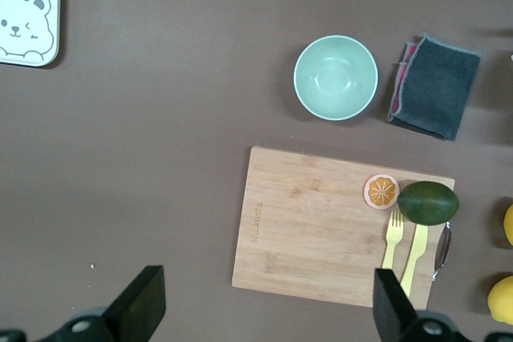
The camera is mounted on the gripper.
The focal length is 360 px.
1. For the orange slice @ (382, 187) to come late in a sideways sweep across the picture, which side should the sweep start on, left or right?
left
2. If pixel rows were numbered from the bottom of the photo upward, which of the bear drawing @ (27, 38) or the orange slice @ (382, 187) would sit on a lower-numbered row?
the orange slice
